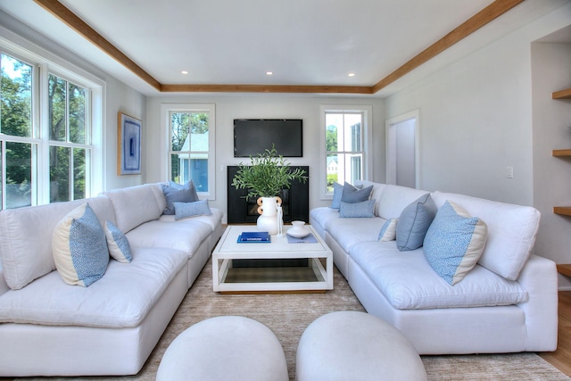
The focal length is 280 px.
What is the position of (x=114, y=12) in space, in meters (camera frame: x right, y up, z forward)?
(-1.69, 1.75, 2.79)

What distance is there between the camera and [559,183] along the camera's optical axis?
8.82ft

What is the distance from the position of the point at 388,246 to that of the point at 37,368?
7.60 ft

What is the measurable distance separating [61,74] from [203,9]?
6.78 feet

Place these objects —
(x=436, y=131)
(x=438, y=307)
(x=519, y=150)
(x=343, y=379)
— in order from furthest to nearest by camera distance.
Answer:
(x=436, y=131) → (x=519, y=150) → (x=438, y=307) → (x=343, y=379)

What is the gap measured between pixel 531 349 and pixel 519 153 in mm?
1961

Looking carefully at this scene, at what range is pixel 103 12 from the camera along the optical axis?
9.16ft

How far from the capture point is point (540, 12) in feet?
8.36

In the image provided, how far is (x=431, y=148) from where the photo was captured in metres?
4.32

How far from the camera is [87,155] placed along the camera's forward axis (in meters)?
3.99

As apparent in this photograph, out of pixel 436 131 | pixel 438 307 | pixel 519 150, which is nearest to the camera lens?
pixel 438 307

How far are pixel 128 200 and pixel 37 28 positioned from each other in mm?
1930

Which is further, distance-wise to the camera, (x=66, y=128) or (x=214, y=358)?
(x=66, y=128)

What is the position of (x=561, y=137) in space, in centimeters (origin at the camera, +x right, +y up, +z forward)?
(263, 50, 269)

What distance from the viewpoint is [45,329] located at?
1.45 metres

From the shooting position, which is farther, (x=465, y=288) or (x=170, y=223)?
(x=170, y=223)

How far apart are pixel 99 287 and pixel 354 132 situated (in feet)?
17.4

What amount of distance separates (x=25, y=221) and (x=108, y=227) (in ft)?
1.54

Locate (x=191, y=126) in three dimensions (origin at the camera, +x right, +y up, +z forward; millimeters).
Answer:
(-1896, 1294, 5703)

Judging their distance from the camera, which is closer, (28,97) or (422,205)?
(422,205)

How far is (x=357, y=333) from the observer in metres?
1.22

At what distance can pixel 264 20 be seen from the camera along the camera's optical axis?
2951 mm

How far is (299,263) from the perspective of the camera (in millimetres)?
2996
